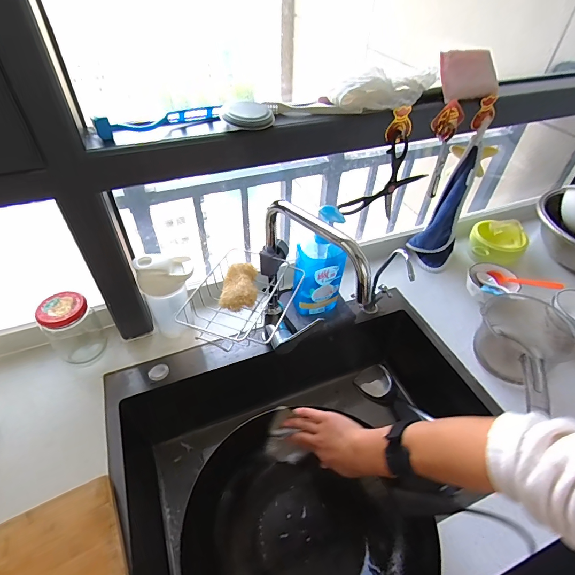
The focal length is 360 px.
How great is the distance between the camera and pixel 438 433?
0.374m

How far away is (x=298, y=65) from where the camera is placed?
2.315m

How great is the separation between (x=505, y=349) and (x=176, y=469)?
0.692 m

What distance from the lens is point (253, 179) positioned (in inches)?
35.97

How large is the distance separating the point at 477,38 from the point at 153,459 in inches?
65.13

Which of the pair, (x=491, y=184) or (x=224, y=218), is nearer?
(x=224, y=218)

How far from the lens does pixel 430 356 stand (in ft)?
2.521

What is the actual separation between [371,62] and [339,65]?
33.7cm

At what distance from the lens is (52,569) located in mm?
465

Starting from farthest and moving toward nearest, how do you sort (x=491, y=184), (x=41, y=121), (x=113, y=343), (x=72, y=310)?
(x=491, y=184), (x=113, y=343), (x=72, y=310), (x=41, y=121)

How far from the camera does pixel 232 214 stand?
96.3 cm

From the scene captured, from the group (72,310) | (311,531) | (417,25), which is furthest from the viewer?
(417,25)

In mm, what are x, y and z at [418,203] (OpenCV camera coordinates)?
(428, -273, 1170)

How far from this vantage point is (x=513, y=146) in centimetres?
110.0

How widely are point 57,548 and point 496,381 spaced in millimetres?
752

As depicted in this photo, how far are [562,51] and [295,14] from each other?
1750 millimetres

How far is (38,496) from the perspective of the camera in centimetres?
54.8

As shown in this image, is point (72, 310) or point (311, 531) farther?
point (72, 310)

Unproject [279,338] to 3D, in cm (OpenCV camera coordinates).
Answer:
(-1.5, 9.7, 67.9)

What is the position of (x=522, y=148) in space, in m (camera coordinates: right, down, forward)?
(0.737, -0.436, 1.123)

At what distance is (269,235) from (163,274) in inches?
8.36

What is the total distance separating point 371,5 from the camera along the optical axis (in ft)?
5.294

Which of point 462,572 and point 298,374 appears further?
point 298,374
